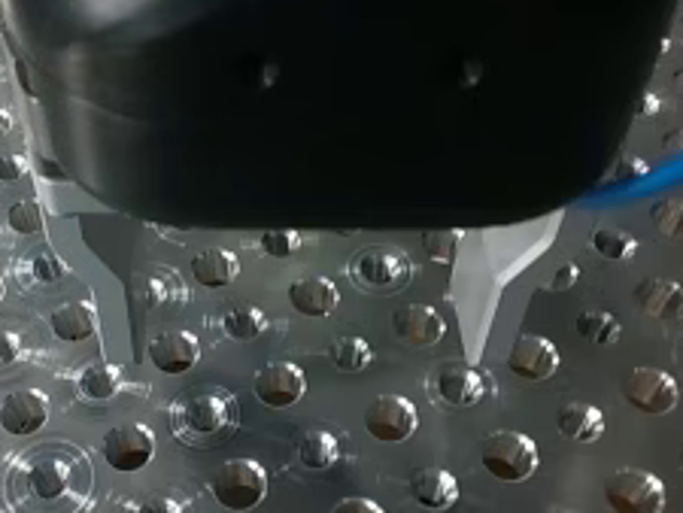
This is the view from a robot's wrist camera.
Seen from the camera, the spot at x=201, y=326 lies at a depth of 16.9 centimeters.
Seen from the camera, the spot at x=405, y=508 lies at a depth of 15.0 centimeters.
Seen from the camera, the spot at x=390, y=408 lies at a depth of 16.4 centimeters.
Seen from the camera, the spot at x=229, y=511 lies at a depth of 14.8 centimeters.
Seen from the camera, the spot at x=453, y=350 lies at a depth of 16.9 centimeters.
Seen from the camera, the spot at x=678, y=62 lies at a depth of 21.6 centimeters.
